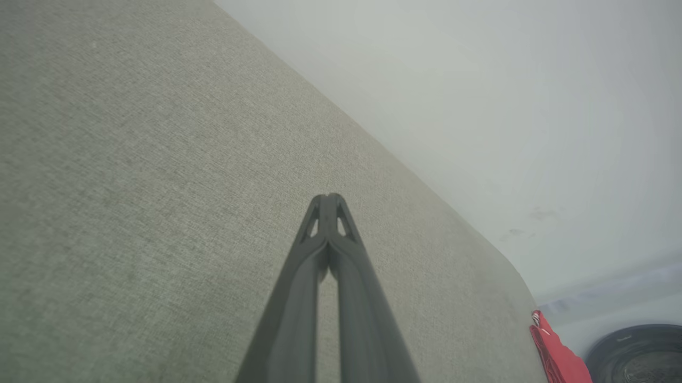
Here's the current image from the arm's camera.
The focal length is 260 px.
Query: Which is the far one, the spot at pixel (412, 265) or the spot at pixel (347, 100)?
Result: The spot at pixel (347, 100)
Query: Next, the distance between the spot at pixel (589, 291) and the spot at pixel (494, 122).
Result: Approx. 88.4 cm
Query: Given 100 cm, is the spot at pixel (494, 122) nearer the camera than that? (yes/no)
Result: Yes
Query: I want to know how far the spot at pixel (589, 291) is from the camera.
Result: Approx. 97.1 cm
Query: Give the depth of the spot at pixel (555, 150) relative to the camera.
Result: Approx. 66.1 cm
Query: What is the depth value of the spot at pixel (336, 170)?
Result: Approx. 30.8 cm
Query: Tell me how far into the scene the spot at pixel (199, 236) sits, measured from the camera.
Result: Approx. 17.1 cm
